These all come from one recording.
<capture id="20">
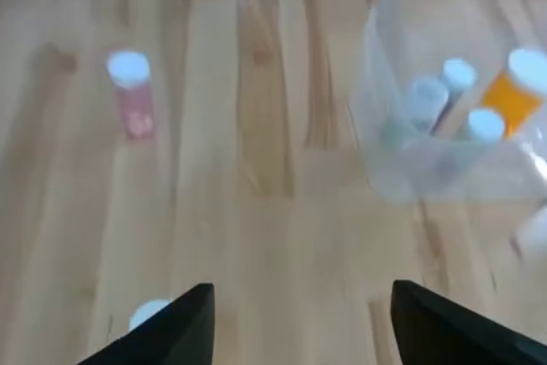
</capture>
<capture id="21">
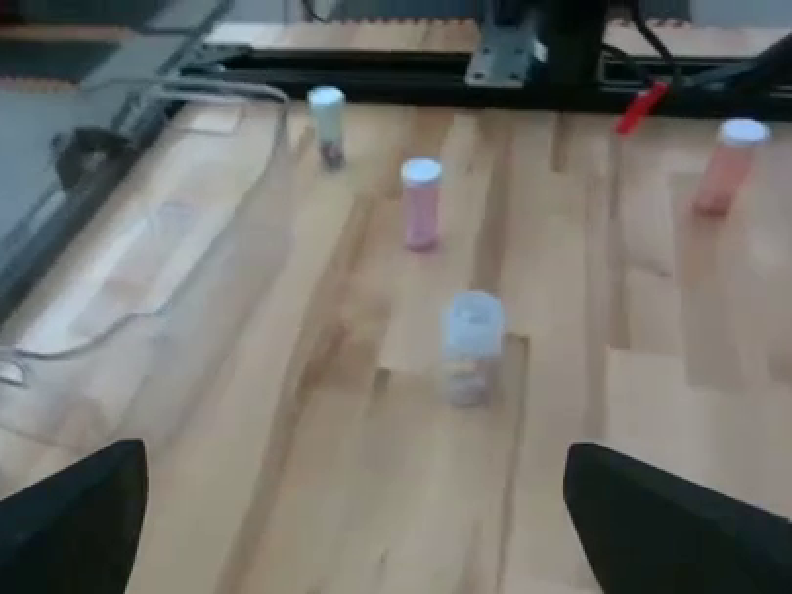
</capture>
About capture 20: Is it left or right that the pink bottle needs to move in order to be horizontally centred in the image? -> Right.
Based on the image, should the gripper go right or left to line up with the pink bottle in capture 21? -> Right.
